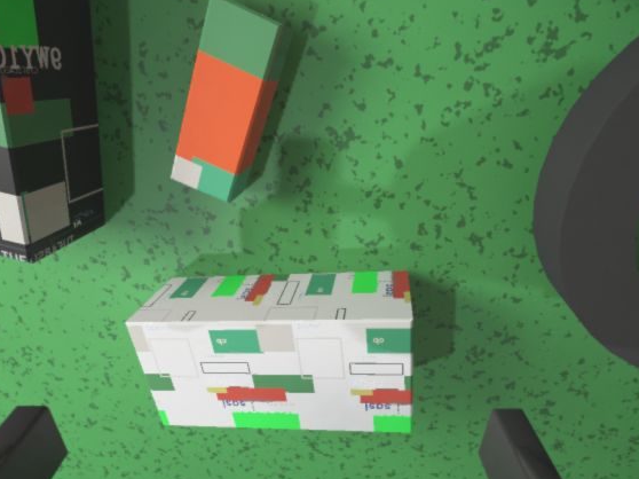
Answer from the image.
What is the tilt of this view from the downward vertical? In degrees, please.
23
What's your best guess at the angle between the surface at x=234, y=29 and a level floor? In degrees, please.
0
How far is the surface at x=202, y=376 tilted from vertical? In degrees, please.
90
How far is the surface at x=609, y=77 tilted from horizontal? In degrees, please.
90
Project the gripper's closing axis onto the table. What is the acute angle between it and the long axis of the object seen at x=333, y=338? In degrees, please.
7
